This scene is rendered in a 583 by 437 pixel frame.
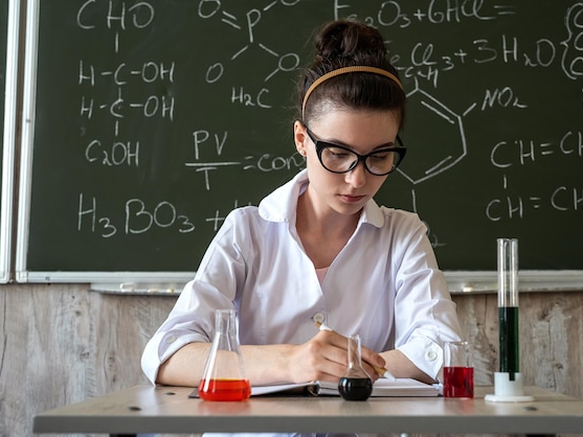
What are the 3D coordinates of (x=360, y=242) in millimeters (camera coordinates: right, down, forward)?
(168, 57, 1999)

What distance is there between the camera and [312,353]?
144 cm

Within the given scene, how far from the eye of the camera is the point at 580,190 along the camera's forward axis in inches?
108

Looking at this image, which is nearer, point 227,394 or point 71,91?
point 227,394

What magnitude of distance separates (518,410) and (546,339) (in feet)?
5.40

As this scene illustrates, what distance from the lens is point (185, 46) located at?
2.89 m

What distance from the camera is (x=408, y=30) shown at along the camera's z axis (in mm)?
2837

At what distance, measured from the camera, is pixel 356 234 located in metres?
1.99

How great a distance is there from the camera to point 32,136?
115 inches

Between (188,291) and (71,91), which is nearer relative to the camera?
(188,291)

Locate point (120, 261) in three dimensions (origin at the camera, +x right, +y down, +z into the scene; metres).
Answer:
(-0.58, 0.15, 2.82)

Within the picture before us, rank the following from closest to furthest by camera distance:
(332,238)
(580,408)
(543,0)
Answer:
(580,408) < (332,238) < (543,0)

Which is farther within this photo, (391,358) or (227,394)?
(391,358)

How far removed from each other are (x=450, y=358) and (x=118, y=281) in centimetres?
159

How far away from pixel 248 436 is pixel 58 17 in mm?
1792

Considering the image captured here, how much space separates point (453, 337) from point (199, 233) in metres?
1.28

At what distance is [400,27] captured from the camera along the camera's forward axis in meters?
2.84

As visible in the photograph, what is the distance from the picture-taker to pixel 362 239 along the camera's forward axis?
2005 millimetres

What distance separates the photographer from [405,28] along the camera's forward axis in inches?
112

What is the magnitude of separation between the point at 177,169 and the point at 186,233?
8.9 inches

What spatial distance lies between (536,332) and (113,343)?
4.68ft

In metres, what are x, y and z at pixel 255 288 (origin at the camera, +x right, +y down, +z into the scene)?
(-0.08, 0.17, 1.95)

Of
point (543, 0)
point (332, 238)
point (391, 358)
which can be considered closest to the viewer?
point (391, 358)
